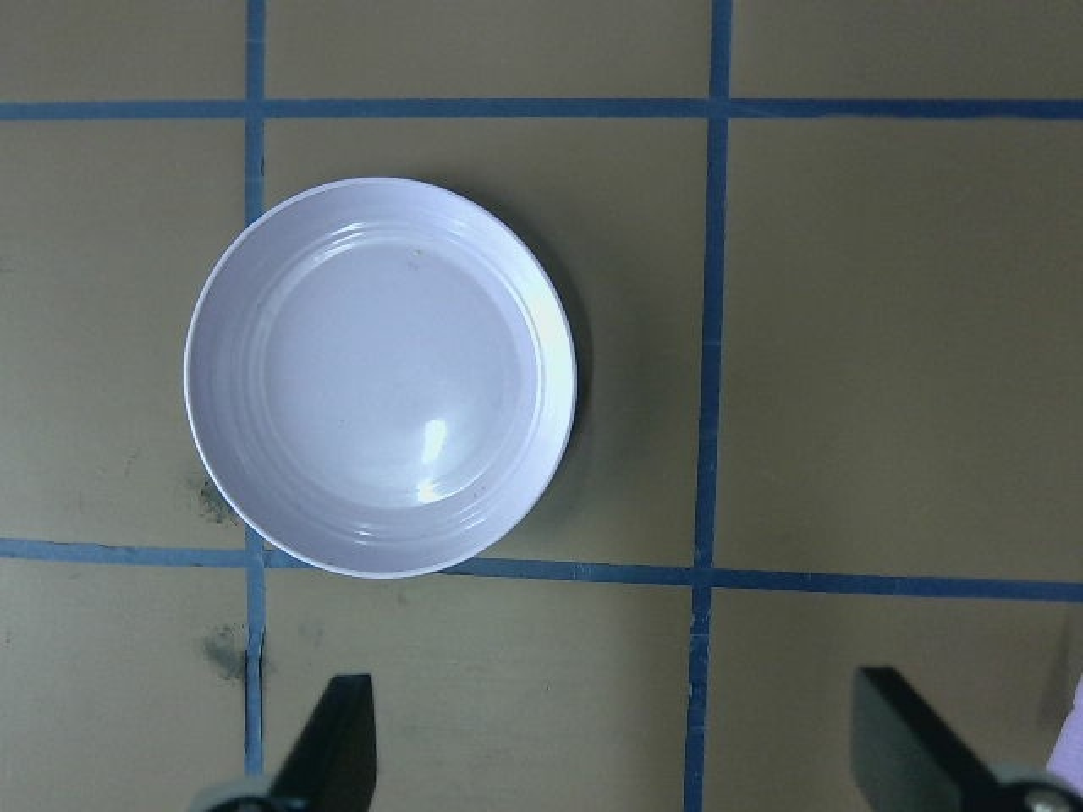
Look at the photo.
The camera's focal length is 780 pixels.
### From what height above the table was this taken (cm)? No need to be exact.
41 centimeters

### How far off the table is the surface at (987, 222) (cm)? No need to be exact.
0 centimeters

